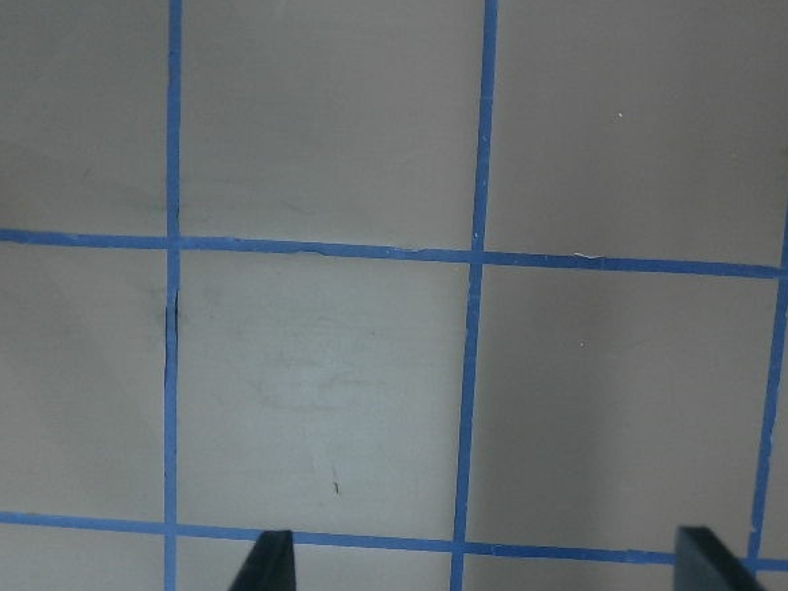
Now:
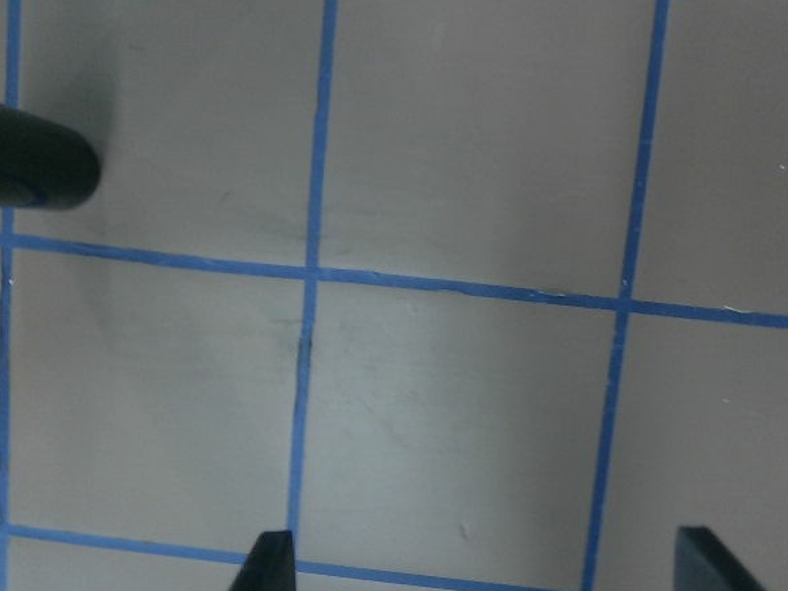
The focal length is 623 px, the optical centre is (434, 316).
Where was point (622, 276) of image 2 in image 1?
[474, 229]
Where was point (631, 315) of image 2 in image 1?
[484, 266]
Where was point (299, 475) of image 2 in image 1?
[175, 441]
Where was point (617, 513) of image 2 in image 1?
[485, 461]
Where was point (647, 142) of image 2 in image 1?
[486, 98]
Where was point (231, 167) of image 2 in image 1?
[89, 143]
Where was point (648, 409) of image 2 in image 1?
[507, 358]
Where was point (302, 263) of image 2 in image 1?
[163, 233]
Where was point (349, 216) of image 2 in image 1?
[206, 184]
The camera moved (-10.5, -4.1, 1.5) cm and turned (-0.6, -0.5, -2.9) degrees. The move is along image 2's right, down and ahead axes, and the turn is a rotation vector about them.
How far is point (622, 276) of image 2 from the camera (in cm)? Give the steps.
In image 1: (474, 229)
Lens distortion: small
Corrected for the turn = (474, 229) rotated by (0.6, 0.5, 2.9) degrees = (484, 225)
Disparity in x = 484 - 622 = -138 px
Pixels from centre = 484 - 434 = 50 px
Depth = (focal length * move right - pixels from centre * move ahead) / disparity = (623 * (-10.5) - 50 * 1.5) / (-138) = (-6541.5 - 75) / (-138) = -6616.5 / (-138) = 47.9 cm
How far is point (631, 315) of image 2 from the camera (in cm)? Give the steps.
In image 1: (484, 266)
Lens distortion: small
Corrected for the turn = (484, 266) rotated by (0.6, 0.5, 2.9) degrees = (492, 262)
Disparity in x = 492 - 631 = -139 px
Pixels from centre = 492 - 434 = 58 px
Depth = (focal length * move right - pixels from centre * move ahead) / disparity = (623 * (-10.5) - 58 * 1.5) / (-139) = (-6541.5 - 87) / (-139) = -6628.5 / (-139) = 47.7 cm
